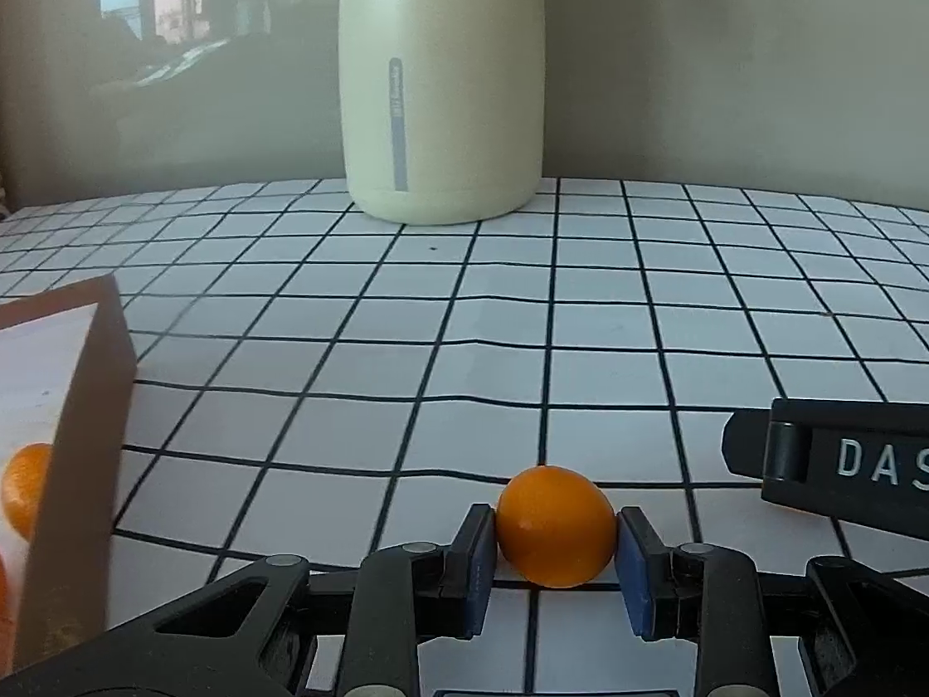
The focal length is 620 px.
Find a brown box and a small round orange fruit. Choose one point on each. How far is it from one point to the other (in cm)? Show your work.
Brown box: at (61, 598), depth ≈ 10.7 cm
Small round orange fruit: at (555, 523), depth ≈ 13.8 cm
Gap in the image plane ≈ 12.2 cm
Depth gap = 13.8 − 10.7 = 3.1 cm
Total distance = √(gap in the image plane² + depth gap²) = √(12.2² + 3.1²) = 12.6 cm
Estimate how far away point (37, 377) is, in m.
0.203
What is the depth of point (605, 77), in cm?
44.1
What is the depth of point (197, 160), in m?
0.475
